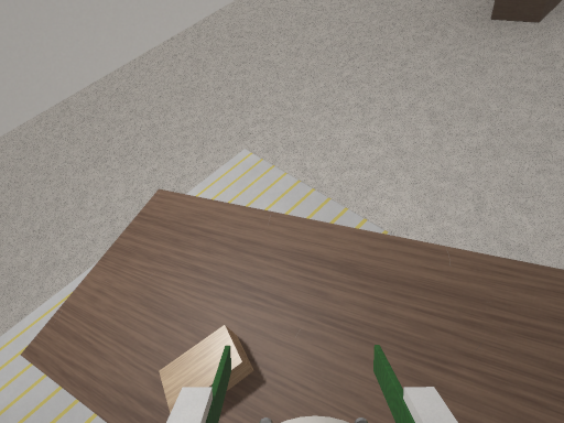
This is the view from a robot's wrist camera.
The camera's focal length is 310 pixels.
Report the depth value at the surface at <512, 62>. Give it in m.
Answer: 1.942
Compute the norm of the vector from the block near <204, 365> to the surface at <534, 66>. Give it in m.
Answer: 2.477
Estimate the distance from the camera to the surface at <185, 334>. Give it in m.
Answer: 0.315
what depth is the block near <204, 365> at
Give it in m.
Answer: 0.259
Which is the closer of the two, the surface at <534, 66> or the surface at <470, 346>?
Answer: surface at <470, 346>
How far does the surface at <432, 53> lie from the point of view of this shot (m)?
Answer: 2.248
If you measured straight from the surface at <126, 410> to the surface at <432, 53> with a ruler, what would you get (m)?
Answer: 2.685
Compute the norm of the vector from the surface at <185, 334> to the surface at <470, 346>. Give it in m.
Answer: 0.260
